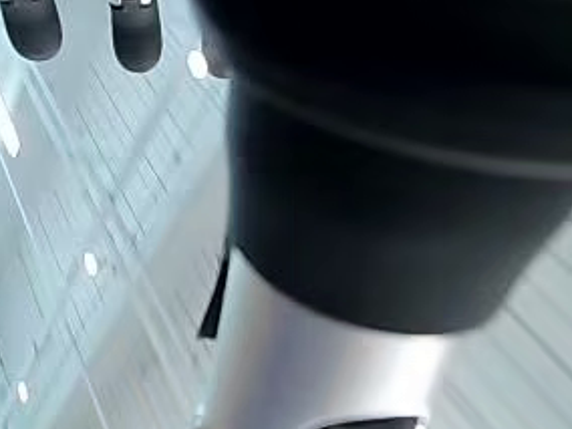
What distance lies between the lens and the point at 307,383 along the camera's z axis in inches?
2.87

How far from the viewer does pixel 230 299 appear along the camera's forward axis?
0.258 feet

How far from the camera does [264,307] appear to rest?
7.1 cm

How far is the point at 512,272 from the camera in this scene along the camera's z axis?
2.93 inches

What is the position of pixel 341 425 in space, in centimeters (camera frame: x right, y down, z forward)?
(0.6, 2.5, 7.7)

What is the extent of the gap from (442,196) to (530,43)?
0.051 ft

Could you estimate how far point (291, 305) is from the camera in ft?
0.229

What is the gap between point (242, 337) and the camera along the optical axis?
0.077 m

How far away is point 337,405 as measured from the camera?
0.073m

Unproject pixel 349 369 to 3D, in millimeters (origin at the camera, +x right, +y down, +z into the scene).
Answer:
(7, 17, 71)

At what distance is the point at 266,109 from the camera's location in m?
0.065

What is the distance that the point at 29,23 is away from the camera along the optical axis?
0.187 m

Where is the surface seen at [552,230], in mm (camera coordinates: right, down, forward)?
(32, 2, 80)
